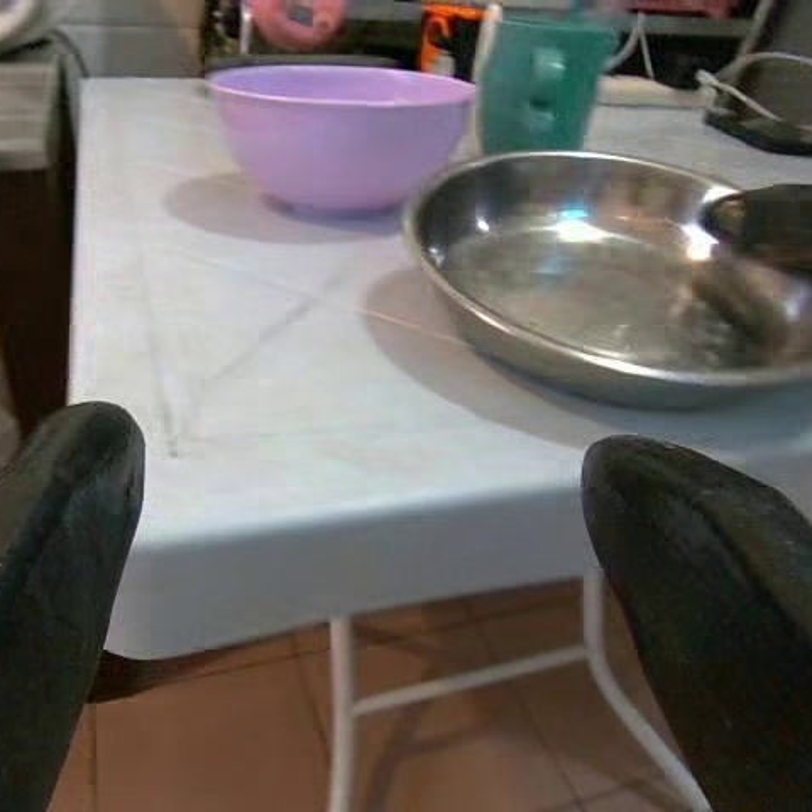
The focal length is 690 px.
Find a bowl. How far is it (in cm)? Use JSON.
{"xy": [330, 136], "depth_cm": 32.0}
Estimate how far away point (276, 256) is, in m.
0.311
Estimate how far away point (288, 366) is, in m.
0.230
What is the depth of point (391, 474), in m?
0.183
